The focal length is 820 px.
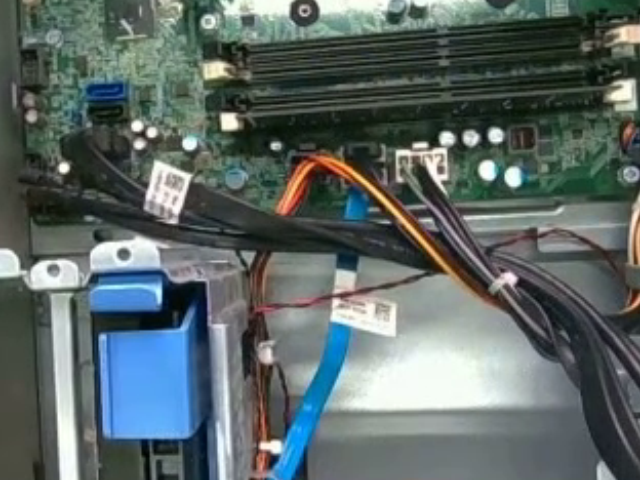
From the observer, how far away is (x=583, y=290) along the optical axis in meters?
0.34

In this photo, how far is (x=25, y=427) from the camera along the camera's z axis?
324mm

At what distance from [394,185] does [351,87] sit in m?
0.04

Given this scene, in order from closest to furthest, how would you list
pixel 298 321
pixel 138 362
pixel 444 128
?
pixel 138 362 → pixel 444 128 → pixel 298 321

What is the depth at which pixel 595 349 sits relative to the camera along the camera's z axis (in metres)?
0.26

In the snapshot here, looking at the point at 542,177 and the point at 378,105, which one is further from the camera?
the point at 542,177

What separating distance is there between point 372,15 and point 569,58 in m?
0.08

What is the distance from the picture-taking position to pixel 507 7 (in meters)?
0.33

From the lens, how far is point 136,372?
0.19m

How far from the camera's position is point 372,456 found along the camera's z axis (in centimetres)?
35.3

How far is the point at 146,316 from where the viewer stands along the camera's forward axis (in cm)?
20.0

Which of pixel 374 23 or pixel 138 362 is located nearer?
pixel 138 362

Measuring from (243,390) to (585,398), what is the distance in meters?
0.10

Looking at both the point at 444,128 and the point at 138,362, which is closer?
the point at 138,362

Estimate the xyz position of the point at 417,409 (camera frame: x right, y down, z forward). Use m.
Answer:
(0.040, 0.072, 0.352)

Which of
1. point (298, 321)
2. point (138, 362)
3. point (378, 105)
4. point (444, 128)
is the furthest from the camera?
point (298, 321)

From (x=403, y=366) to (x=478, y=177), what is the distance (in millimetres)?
85

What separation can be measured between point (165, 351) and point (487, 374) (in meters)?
0.19

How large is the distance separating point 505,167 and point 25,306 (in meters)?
0.21

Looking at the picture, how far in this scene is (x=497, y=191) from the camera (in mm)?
331

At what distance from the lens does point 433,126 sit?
12.91 inches

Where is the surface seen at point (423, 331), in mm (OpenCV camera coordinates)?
(42, 39, 352)

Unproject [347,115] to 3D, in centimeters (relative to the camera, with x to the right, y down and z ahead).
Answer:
(1.0, -4.7, 31.3)
